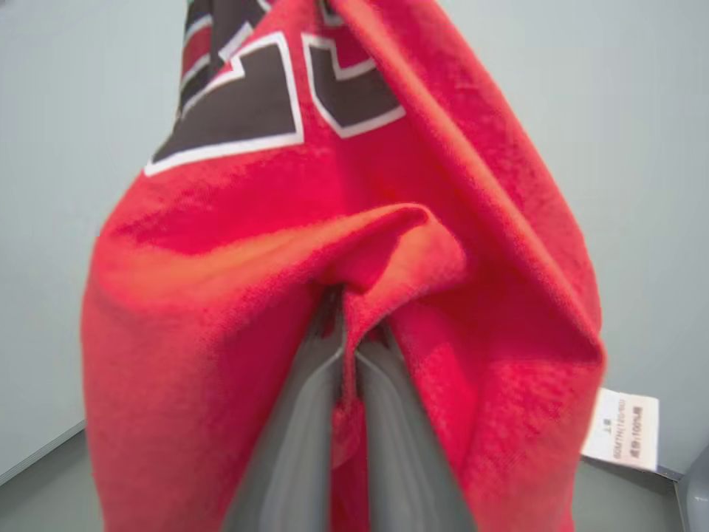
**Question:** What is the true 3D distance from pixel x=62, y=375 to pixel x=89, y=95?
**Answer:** 0.44 m

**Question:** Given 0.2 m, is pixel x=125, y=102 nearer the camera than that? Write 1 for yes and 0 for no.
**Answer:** 0

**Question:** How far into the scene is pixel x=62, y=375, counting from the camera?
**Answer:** 0.55 m

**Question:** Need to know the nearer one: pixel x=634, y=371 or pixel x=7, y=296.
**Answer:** pixel x=7, y=296

